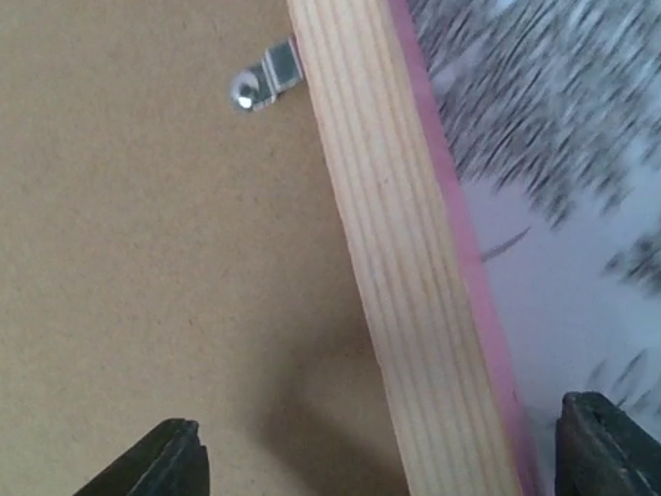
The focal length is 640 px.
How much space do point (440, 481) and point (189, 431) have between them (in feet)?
0.12

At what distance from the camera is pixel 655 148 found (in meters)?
0.10

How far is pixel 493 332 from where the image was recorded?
9.9 centimetres

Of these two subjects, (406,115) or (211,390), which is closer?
(406,115)

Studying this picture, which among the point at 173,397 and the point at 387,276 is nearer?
the point at 387,276

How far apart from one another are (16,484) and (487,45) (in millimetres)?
133

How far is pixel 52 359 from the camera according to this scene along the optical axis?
5.42 inches

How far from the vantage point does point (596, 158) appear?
0.324ft

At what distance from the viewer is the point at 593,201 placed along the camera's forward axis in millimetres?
99

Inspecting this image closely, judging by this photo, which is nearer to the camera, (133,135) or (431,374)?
(431,374)

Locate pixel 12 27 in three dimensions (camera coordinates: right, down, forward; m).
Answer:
(-0.074, -0.051, 0.145)

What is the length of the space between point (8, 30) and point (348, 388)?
11.3 cm

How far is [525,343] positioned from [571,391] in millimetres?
10

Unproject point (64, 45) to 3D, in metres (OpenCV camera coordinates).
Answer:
(-0.059, -0.045, 0.139)

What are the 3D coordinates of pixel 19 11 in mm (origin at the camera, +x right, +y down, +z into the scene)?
(-72, -55, 144)

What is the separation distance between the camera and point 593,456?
0.08 metres

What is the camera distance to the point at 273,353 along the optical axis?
0.12 meters

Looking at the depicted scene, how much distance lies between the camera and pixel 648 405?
9.5cm

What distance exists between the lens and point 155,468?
73mm

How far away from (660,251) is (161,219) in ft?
0.30
